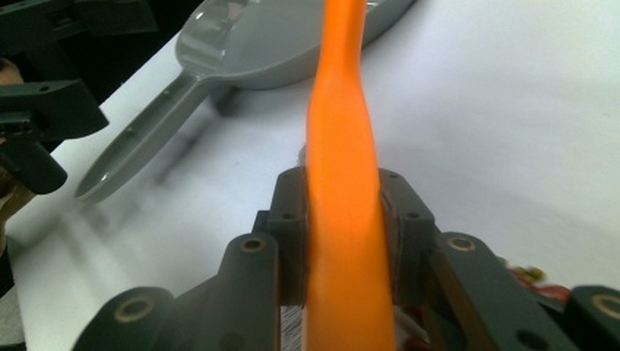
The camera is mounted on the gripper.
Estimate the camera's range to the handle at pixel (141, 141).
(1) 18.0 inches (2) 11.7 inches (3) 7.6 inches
3

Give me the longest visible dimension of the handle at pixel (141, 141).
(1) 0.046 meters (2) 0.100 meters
2

